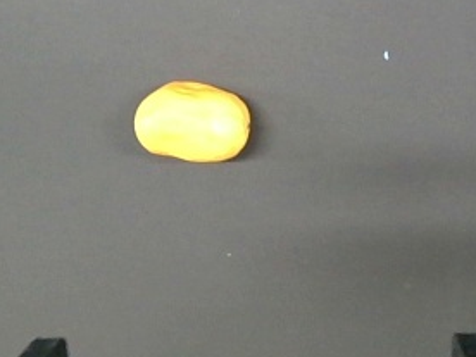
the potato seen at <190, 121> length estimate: 9.1 cm
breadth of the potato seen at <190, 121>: 6.3 cm
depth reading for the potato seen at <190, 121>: 51.4 cm
